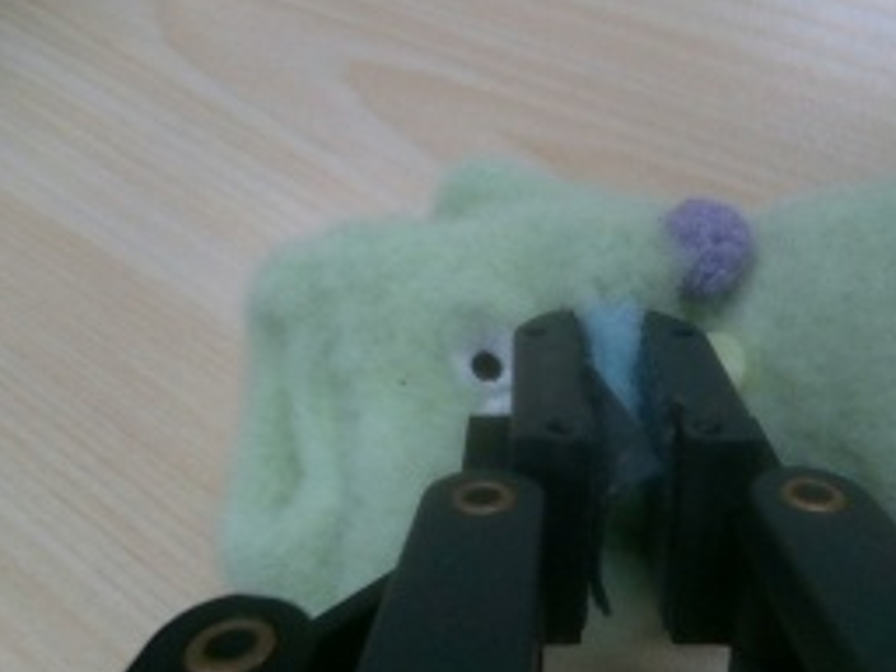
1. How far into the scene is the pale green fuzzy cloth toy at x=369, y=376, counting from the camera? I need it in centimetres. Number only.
11.7
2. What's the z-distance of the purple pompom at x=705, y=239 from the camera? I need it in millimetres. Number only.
107
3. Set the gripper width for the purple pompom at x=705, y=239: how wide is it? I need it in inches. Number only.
0.5
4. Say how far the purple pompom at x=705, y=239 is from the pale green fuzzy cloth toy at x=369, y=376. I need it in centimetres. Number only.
5.4
